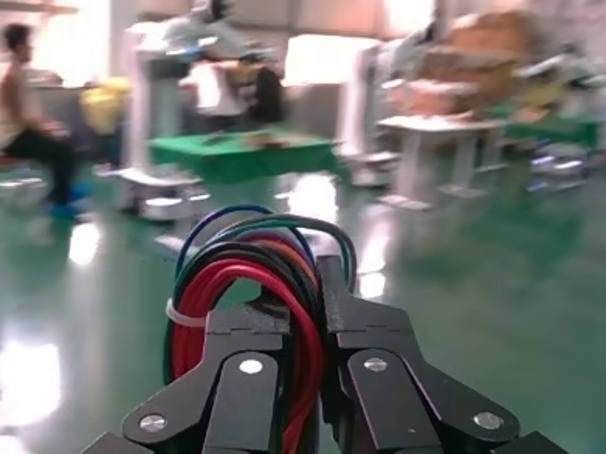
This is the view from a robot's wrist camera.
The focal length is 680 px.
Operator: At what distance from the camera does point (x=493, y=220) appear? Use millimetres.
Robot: 4514 mm.
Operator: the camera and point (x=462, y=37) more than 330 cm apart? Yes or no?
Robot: Yes.
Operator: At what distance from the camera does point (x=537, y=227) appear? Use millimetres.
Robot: 4382 mm.
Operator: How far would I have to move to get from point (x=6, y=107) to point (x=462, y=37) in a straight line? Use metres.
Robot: 3.711 m.
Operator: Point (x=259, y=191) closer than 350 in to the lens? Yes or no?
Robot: Yes.
